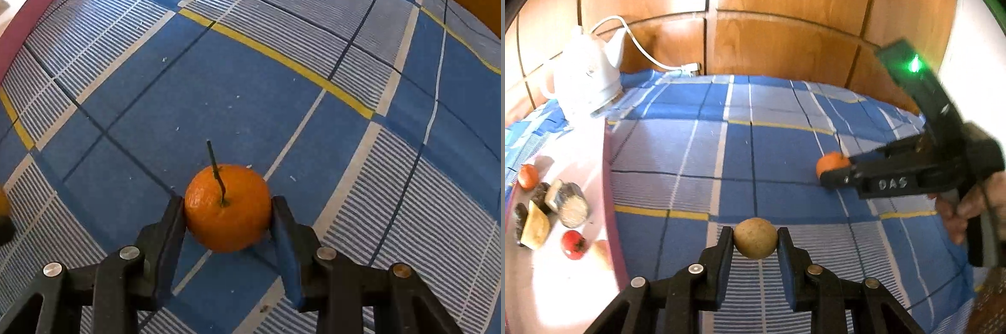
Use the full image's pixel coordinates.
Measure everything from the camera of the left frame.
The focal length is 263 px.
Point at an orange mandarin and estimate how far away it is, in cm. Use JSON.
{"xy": [228, 207], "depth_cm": 10.1}
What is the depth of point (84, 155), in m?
0.15
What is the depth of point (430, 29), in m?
0.18
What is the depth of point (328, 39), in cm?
17.4
